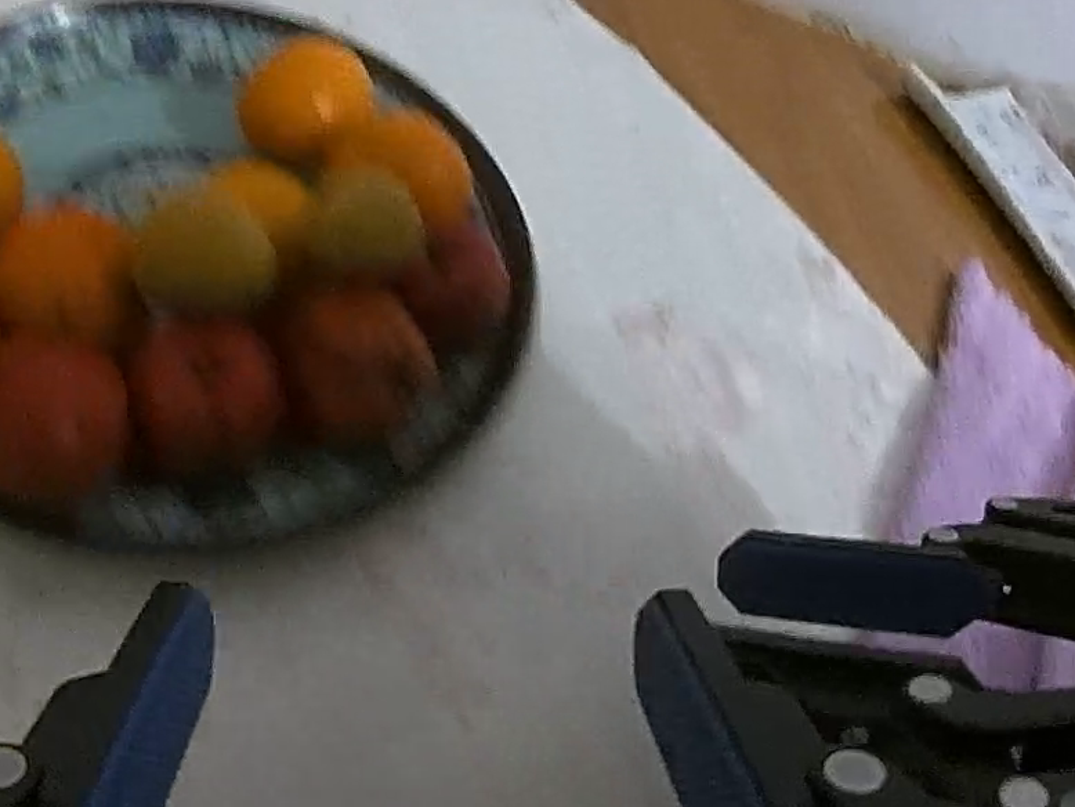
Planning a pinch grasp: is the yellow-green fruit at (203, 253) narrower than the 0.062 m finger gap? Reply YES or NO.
YES.
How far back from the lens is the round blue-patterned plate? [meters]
0.221 m.
